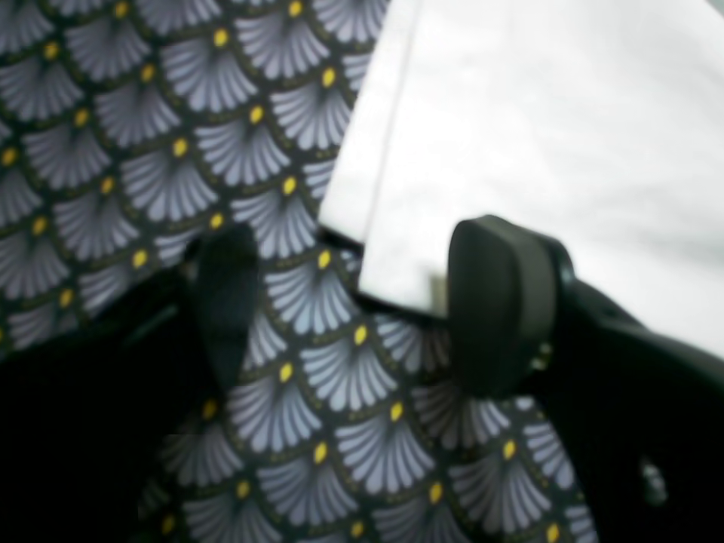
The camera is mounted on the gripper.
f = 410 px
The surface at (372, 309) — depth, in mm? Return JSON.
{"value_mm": 137}
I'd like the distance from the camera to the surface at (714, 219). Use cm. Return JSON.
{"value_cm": 13.7}
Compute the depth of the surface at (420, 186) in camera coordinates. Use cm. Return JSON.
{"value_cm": 13.8}
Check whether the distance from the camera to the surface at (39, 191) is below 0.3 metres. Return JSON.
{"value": true}
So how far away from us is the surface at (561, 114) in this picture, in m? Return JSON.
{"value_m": 0.143}
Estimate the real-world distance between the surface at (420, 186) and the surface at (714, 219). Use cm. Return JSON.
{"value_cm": 10.0}
